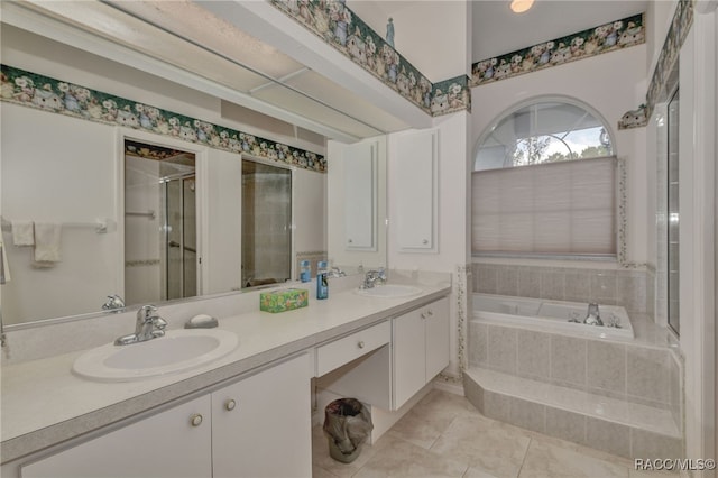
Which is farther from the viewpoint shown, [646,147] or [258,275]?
[646,147]

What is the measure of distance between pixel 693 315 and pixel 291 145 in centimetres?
219

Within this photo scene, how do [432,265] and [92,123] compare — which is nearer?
[92,123]

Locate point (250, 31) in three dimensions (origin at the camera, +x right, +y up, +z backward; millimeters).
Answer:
(-437, 836, -1287)

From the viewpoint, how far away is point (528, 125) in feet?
10.9

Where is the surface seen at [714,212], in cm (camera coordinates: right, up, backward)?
(147, 11, -132)

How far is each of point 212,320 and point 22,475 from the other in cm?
72

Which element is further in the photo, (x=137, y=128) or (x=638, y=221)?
(x=638, y=221)

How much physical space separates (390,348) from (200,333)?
0.99 metres

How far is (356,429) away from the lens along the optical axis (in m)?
1.71

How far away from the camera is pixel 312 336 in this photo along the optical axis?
1.26 m

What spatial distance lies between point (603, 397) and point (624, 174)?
1.94 meters

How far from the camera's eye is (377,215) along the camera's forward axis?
2662 millimetres

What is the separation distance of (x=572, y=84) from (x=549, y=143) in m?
0.55

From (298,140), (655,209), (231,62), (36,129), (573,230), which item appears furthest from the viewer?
(573,230)

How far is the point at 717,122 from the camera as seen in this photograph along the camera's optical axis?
131 centimetres

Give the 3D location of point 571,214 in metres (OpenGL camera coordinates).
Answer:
(2.06, 0.23, -3.09)

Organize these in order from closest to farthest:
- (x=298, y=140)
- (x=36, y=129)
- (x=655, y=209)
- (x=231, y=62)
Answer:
1. (x=36, y=129)
2. (x=231, y=62)
3. (x=298, y=140)
4. (x=655, y=209)

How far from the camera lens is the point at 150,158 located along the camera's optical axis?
1.29 meters

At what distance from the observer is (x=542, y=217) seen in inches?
127

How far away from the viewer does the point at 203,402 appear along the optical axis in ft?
3.00

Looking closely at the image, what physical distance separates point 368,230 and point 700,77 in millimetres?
1924

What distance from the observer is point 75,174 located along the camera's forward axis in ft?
3.59
